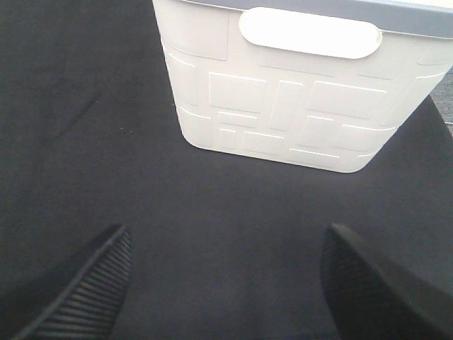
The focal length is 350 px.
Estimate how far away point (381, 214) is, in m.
0.360
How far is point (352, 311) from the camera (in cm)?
9.7
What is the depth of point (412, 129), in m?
0.427
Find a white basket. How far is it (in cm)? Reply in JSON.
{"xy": [282, 113], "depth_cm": 31.3}
